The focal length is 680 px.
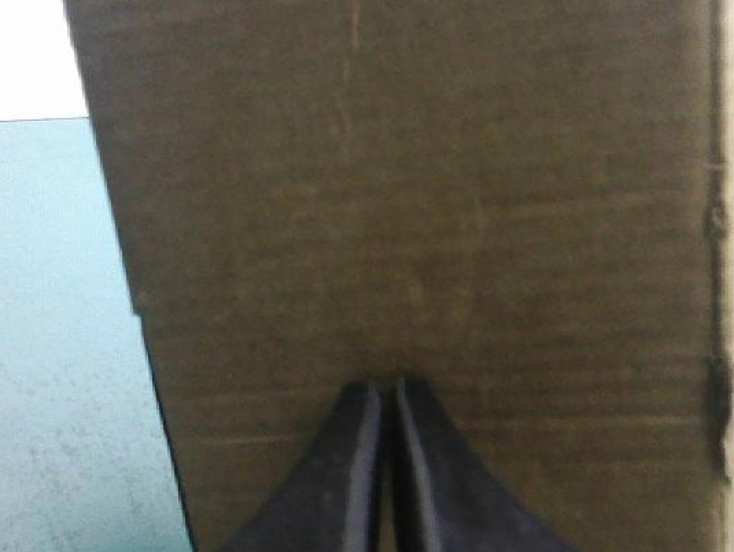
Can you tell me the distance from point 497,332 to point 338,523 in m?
0.05

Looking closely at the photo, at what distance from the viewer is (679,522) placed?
11.7cm

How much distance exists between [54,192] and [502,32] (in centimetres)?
57.6

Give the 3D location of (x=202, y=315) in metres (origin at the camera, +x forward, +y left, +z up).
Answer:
(0.125, 0.030, -0.007)

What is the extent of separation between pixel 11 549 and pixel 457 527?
0.42m

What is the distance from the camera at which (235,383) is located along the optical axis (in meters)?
0.13

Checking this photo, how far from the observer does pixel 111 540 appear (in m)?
0.44

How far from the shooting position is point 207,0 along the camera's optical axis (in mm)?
107

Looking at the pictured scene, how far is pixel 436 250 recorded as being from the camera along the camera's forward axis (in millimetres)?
112

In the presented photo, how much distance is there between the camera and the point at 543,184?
0.10m

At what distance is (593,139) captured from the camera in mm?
101

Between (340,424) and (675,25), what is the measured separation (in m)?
0.07

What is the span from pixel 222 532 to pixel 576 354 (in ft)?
0.25

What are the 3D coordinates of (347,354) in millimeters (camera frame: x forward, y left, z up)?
(120, 3, -14)

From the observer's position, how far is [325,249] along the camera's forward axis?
11.6cm

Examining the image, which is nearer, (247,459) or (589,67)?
(589,67)

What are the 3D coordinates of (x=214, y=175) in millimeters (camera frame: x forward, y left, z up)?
(116, 26, 17)

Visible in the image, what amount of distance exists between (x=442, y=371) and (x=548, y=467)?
25mm

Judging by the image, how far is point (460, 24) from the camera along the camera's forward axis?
0.10m
